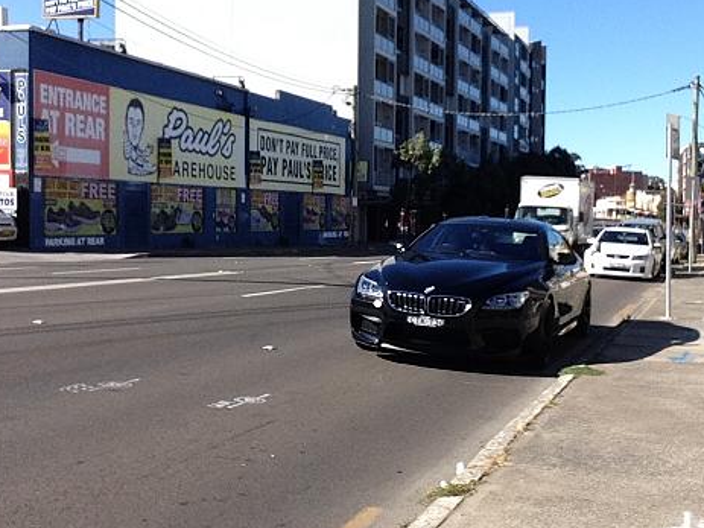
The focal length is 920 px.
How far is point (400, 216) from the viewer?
70.5 metres

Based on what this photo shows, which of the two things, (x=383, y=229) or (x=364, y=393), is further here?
(x=383, y=229)

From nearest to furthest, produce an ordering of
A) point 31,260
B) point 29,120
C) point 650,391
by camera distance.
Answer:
point 650,391, point 31,260, point 29,120

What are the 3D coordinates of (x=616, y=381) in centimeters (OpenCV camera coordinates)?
(249, 110, 856)

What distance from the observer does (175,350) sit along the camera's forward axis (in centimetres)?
995

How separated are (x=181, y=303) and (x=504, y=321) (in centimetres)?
700

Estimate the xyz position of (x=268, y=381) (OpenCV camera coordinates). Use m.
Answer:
(-0.77, 1.08, 8.57)

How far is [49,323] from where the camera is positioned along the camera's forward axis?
38.8 ft

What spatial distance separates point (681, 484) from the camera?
5.35m

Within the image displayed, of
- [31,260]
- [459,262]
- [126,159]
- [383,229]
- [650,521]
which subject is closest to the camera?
[650,521]

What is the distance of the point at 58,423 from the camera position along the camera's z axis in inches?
266

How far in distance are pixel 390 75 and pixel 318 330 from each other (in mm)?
60164

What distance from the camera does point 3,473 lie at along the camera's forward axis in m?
5.55

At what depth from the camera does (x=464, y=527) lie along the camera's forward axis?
4553 mm

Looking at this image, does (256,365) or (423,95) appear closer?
(256,365)

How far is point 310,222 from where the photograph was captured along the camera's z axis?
56.0m

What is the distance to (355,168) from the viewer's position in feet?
193

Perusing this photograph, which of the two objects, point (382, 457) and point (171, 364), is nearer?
point (382, 457)

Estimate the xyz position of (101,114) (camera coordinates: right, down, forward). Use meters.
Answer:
(-9.94, -5.92, 36.73)

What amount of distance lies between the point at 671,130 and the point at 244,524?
38.0 feet

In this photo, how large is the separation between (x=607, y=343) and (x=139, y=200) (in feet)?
101

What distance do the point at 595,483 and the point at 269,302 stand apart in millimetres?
10230

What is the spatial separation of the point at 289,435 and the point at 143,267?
61.7 feet
